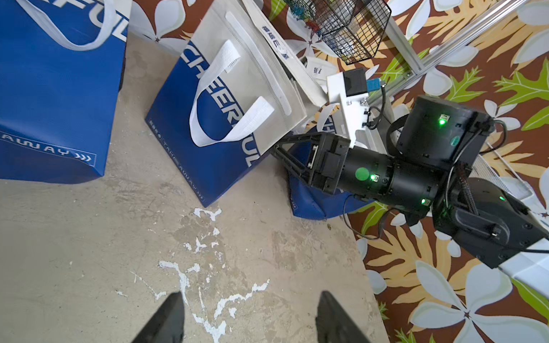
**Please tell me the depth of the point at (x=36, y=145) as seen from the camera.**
0.210 m.

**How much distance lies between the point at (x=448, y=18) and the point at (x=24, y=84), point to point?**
It's about 0.965 m.

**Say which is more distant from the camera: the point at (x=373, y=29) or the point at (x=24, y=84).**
My answer is the point at (x=373, y=29).

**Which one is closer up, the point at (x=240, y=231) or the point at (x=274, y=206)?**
The point at (x=240, y=231) sits closer.

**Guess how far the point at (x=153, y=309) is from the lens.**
Approximately 0.320 m.

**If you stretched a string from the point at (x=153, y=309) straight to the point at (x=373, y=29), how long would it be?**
About 0.811 m.

